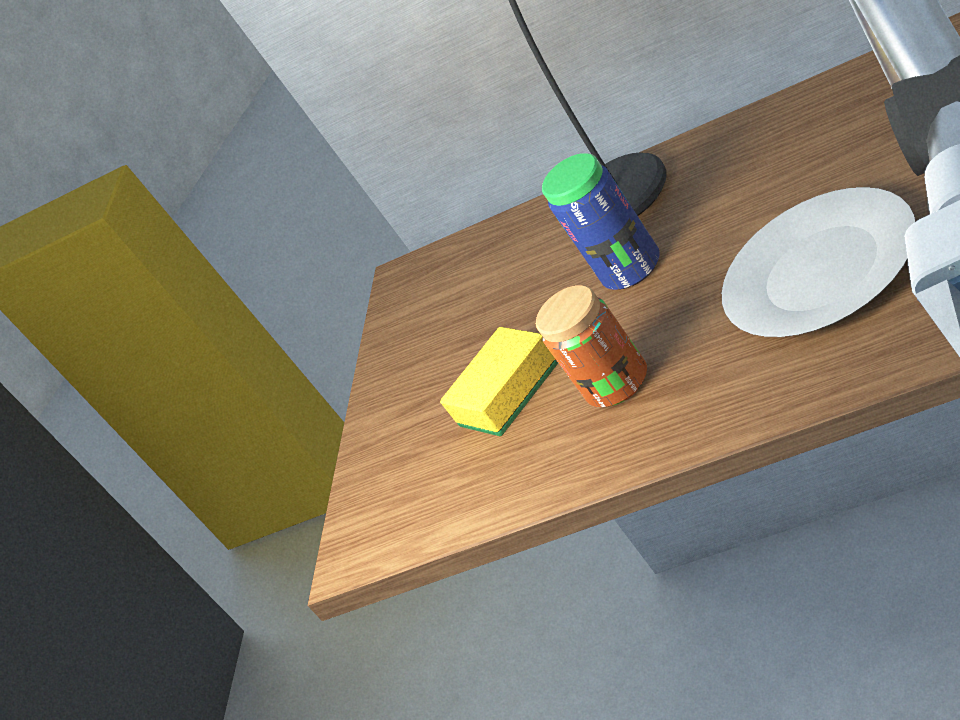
The plate at (817,262) sits 1.77 m from the camera.
In this image, the depth of the jar at (600,221) is roughly 1.86 m.
The sponge at (499,381) lies at a distance from the surface at (174,18) of about 3.07 m.
Depth comparison of the surface at (660,22) and the surface at (86,187): the farther is the surface at (86,187).
From the viewpoint of this photo, the surface at (940,603) is 2.41 m away.
